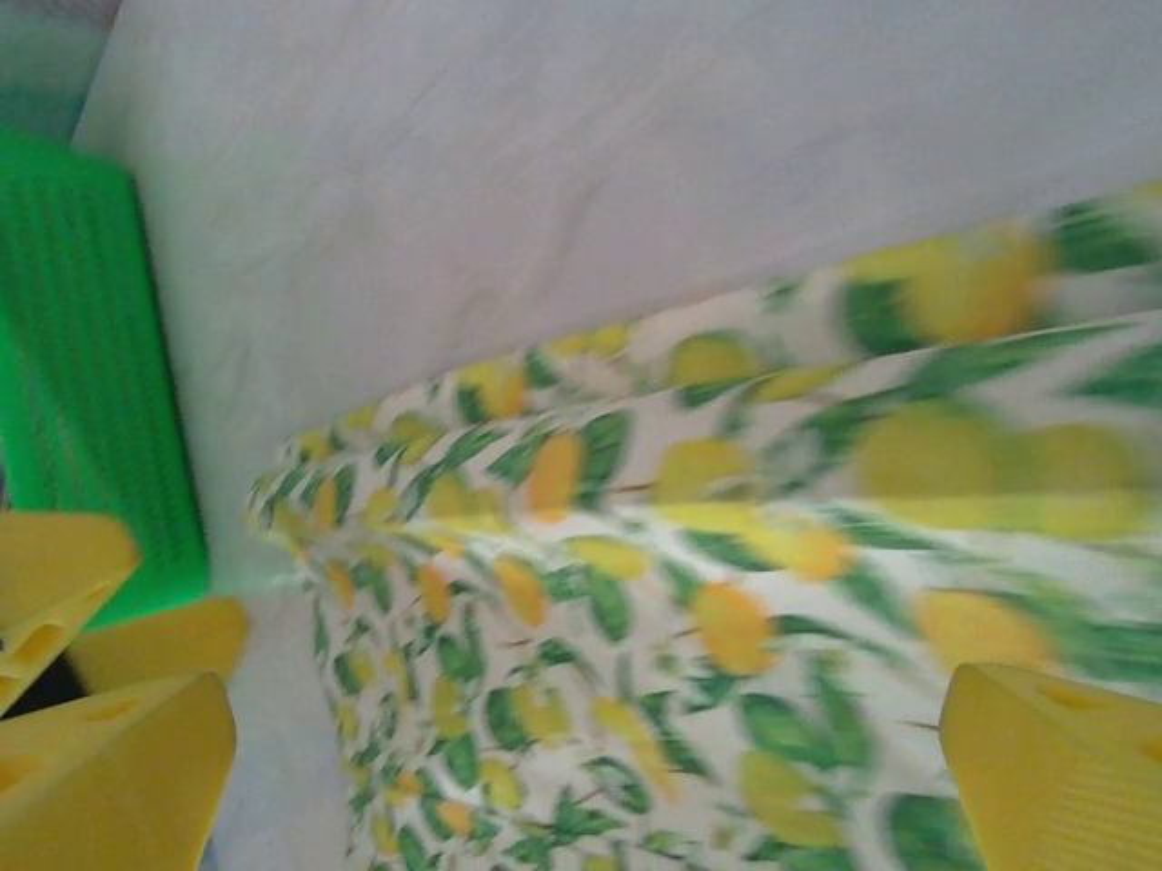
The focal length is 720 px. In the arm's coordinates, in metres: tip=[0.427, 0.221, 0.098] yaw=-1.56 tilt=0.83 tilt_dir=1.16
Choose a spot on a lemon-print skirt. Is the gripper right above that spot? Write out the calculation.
Lemon-print skirt: pixel (659, 576)
Spot straight below the gripper: (811, 584)
Error right in the picture ≈ -0.040 m
Error up in the picture ≈ -0.009 m
Picture right, in the arm's axes = (cos(yaw), sin(yaw)) = (cos(-1.56), sin(-1.56)) = (0.011, -1.000)
Picture up, in the arm's axes = (-sin(yaw), cos(yaw)) = (1.000, 0.011)
Move = error right × picture right + error up × picture up = -0.040 × (0.011, -1.000) + (-0.009) × (1.000, 0.011) = (-0.009, 0.040) m
Goal = tip + move = (0.427, 0.221) + (-0.009, 0.040) = (0.418, 0.261) m
Length of the move = √((-0.009)² + 0.040²) = 0.041 m
Lined up (within 0.02 m)? 0.041 ≥ 0.02, so no
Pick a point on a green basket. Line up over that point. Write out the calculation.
Green basket: pixel (91, 434)
Spot straight below the gripper: (811, 584)
Error right in the picture ≈ -0.441 m
Error up in the picture ≈ -0.009 m (measured in the arm's xy plane; from this camera angle, the point appears above the landing spot)
Picture right, in the arm's axes = (cos(yaw), sin(yaw)) = (cos(-1.56), sin(-1.56)) = (0.011, -1.000)
Picture up, in the arm's axes = (-sin(yaw), cos(yaw)) = (1.000, 0.011)
Move = error right × picture right + error up × picture up = -0.441 × (0.011, -1.000) + (-0.009) × (1.000, 0.011) = (-0.014, 0.441) m
Goal = tip + move = (0.427, 0.221) + (-0.014, 0.441) = (0.413, 0.662) m
Length of the move = √((-0.014)² + 0.441²) = 0.441 m
Already lined up (within 0.02 m)? 0.441 ≥ 0.02, so no
